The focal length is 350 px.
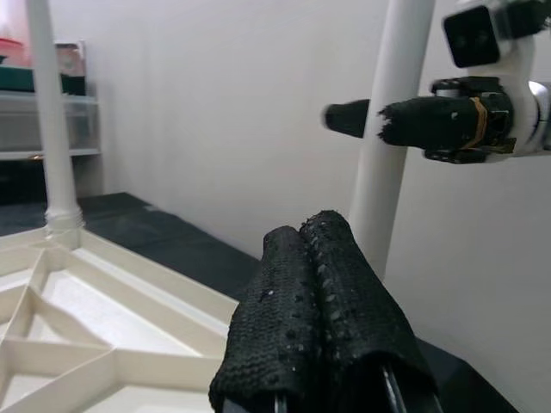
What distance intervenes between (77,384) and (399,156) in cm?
34.4

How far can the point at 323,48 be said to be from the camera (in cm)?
59.7

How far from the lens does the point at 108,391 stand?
1.133 ft

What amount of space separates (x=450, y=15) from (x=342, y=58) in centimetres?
32.4

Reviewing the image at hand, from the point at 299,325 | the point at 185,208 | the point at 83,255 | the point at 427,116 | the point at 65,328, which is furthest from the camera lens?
the point at 185,208

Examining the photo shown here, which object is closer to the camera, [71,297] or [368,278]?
[368,278]

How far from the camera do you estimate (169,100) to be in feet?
3.039

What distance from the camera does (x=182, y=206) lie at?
0.949 metres

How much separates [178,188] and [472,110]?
815 millimetres

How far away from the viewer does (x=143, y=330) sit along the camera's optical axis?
45.0 cm

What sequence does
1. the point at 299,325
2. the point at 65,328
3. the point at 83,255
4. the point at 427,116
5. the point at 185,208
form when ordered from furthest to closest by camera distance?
the point at 185,208
the point at 83,255
the point at 65,328
the point at 427,116
the point at 299,325

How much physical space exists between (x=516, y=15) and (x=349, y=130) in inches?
5.31

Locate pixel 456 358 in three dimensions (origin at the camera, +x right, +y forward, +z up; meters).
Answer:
(0.263, 0.514, -0.225)

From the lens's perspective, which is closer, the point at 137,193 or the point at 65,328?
the point at 65,328

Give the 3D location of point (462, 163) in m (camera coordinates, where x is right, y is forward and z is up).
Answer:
(0.141, 0.268, 0.032)

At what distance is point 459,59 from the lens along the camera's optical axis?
27.9 centimetres

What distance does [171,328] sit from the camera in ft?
1.431

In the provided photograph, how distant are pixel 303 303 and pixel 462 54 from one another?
11.31 inches

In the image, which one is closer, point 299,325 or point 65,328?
point 299,325

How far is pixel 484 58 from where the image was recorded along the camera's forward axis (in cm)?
26.3

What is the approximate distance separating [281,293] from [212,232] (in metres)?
0.829

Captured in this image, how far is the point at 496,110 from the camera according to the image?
24.6cm

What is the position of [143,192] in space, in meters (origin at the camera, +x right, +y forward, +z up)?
(-0.411, 1.079, 0.040)
